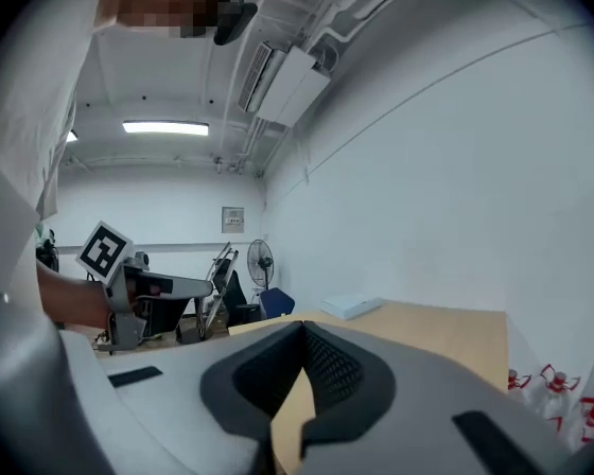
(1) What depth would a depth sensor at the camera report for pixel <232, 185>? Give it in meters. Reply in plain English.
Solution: The camera's distance to pixel <232, 185> comes out to 3.28 m.
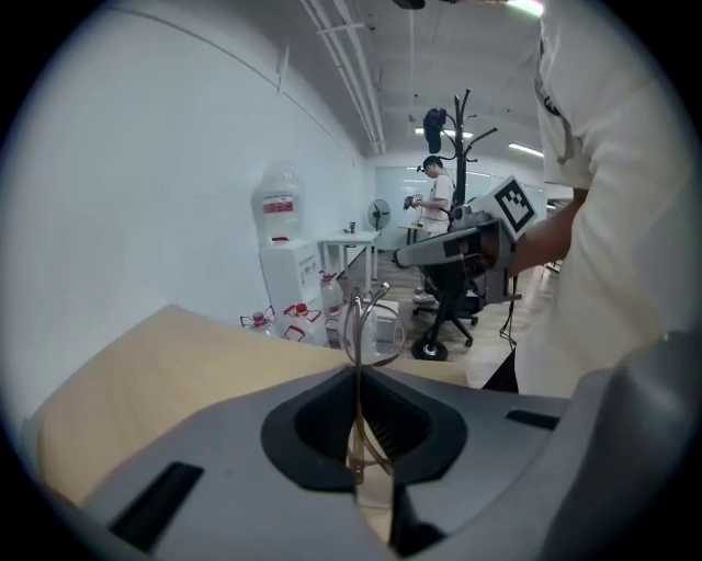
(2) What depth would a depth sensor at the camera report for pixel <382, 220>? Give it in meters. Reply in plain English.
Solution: The camera's distance to pixel <382, 220> comes out to 4.19 m.
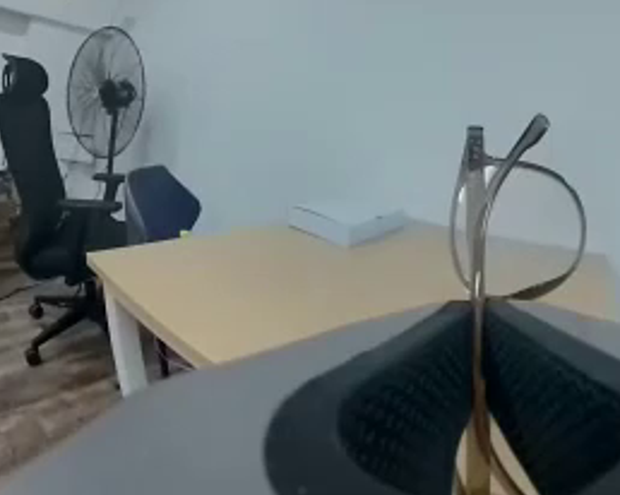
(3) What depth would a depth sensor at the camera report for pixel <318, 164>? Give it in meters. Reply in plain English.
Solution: The camera's distance to pixel <318, 164> comes out to 1.63 m.
